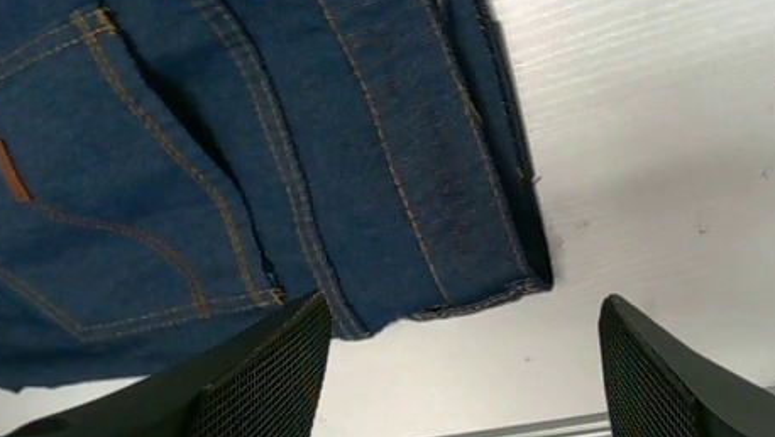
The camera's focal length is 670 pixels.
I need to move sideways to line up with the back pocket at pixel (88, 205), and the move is 18.1cm to the left.
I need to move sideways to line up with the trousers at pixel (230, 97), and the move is 10.3cm to the left.
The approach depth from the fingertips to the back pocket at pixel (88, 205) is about 12.1cm.
